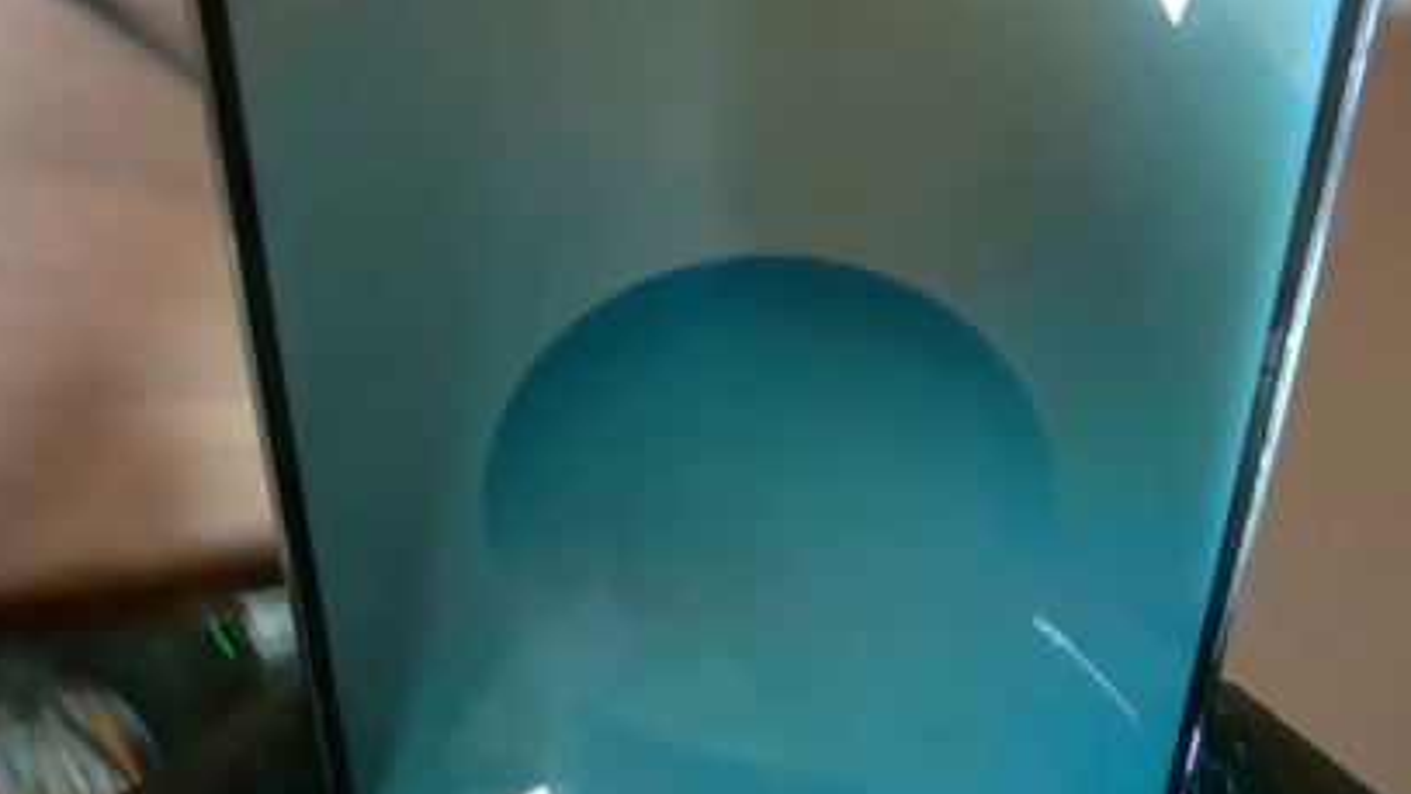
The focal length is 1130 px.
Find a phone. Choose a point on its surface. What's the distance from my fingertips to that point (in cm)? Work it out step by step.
Where the fingertips would meet: at (746, 741), depth ~ 9.5 cm
Phone: at (781, 130), depth ~ 7.2 cm
Ahead = object depth - fingertip depth = 7.2 - 9.5 = -2.3 cm
Right of the fingertips ~ 0.2 cm
Down from the fingertips ~ -4.7 cm
Total distance = sqrt(ahead**2 + right**2 + down**2) = sqrt((-2.3)**2 + 0.2**2 + (-4.7)**2) = 5.2 cm
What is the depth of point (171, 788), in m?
0.071
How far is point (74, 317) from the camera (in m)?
0.298
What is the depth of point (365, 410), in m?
0.078
